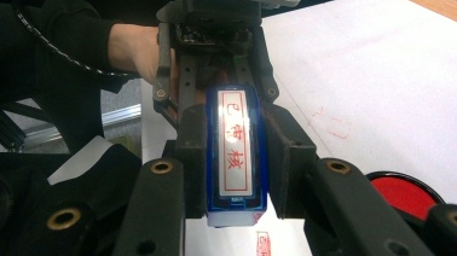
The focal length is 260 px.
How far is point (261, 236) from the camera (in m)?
0.226
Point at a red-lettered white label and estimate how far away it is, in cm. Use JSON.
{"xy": [233, 118], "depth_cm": 9.2}
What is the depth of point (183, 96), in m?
0.159
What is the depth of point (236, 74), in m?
0.174
